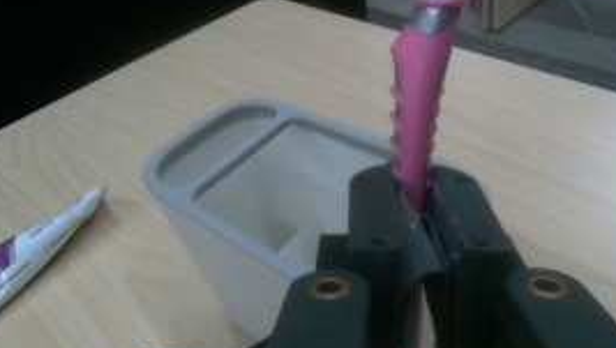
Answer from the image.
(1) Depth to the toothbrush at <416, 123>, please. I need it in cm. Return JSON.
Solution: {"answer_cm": 9.1}
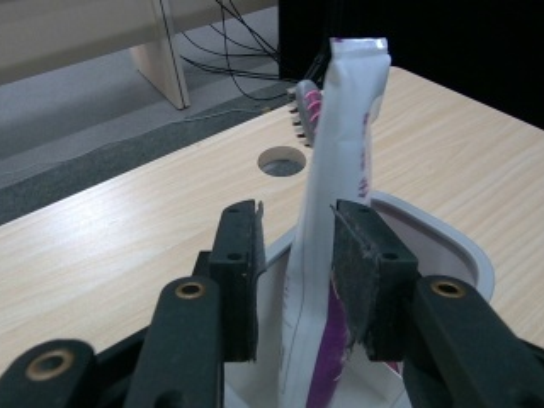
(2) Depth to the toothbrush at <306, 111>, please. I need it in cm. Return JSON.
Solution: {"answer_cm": 15.3}
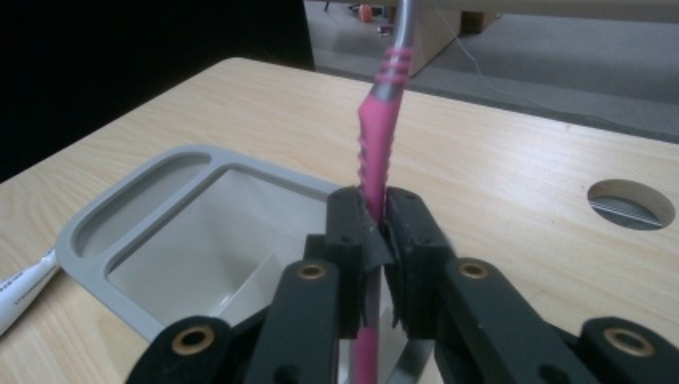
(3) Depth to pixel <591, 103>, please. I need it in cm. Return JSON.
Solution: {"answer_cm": 136.6}
